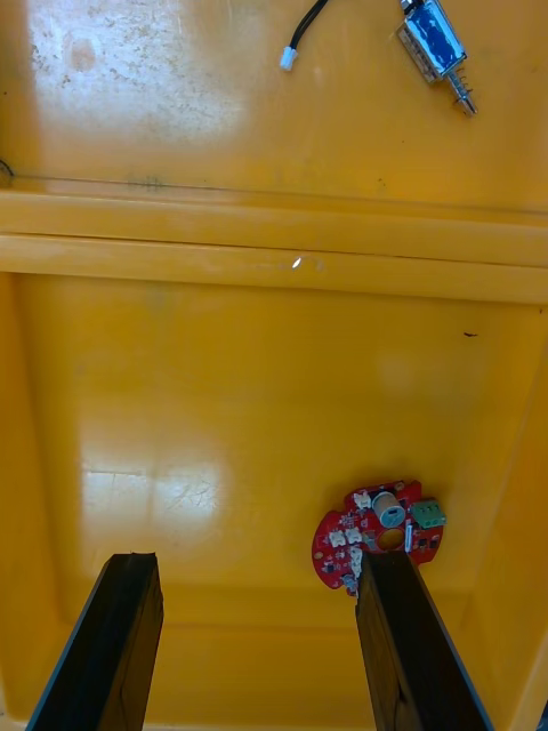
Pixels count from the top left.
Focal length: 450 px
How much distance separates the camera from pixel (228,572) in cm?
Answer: 31.3 cm
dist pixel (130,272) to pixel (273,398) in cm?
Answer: 12.1 cm
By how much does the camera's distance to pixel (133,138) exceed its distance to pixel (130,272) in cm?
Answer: 4.0 cm
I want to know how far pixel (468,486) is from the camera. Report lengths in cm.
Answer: 28.9 cm
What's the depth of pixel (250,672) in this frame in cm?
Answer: 30.7 cm
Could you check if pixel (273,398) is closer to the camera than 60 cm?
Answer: yes
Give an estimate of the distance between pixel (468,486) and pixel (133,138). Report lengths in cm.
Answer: 28.3 cm
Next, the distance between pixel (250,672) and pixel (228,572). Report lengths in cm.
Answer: 6.9 cm
